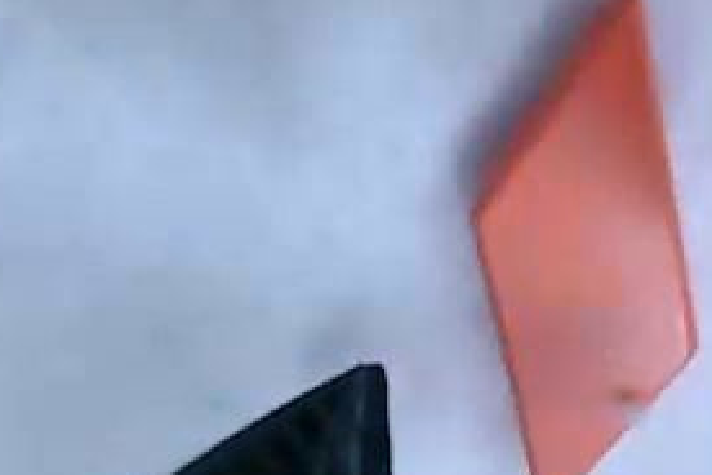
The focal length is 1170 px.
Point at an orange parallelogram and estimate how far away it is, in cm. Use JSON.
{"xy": [589, 254], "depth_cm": 16.1}
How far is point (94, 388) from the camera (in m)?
0.174
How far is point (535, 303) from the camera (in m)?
0.165
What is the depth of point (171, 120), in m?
0.155
